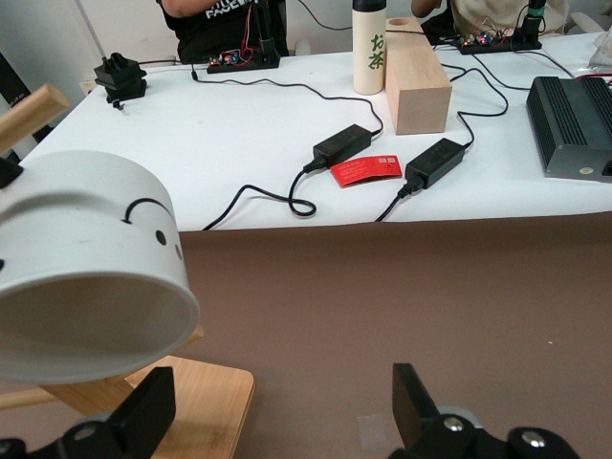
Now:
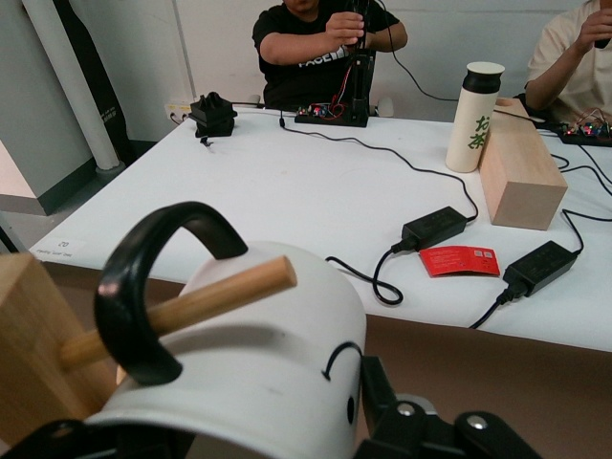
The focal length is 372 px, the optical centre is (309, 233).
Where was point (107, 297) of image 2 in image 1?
out of view
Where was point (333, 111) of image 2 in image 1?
[243, 56]
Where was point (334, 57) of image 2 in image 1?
[241, 3]
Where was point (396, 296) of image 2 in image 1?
[310, 208]
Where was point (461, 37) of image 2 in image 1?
out of view
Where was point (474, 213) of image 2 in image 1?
[379, 127]
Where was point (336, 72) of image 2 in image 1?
[245, 18]
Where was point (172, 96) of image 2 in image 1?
[85, 72]
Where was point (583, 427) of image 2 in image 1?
[465, 277]
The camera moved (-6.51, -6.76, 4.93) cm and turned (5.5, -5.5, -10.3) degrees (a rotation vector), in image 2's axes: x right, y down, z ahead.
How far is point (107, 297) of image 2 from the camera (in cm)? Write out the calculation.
Same point in image 1: out of view, so can't triangulate
Depth ≈ 9.1 cm
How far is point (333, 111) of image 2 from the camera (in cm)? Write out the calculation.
Same point in image 1: (243, 56)
Lens distortion: small
Corrected for the turn = (243, 56) rotated by (-5.5, 5.5, 10.3) degrees = (309, 94)
Shift in x = 309 - 333 = -24 px
Pixels from centre = 309 - 309 = 0 px
Depth = (focal length · move right - pixels from centre · move ahead) / shift = (372 · (-6.51) - 0 · 4.93) / (-24) = (-2421.72 - 0) / (-24) = -2421.72 / (-24) = 100.9 cm
